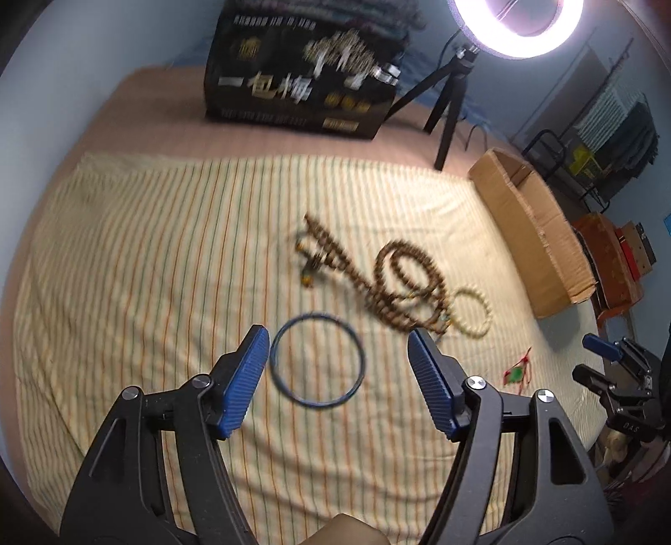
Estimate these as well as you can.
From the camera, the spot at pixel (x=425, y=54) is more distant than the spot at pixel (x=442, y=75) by 33.7 in.
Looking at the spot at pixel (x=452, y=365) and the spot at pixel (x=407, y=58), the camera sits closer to the spot at pixel (x=452, y=365).
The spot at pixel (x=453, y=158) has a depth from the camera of 15.3 in.
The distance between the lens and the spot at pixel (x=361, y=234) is 9.5 in.
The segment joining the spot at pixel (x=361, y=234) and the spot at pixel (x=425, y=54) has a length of 64.1 in.
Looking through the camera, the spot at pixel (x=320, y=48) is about 8.8 in away.
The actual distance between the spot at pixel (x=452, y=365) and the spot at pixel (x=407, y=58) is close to 48.7 in.
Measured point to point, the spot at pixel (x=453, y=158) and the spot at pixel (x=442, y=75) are 6.1 in apart.
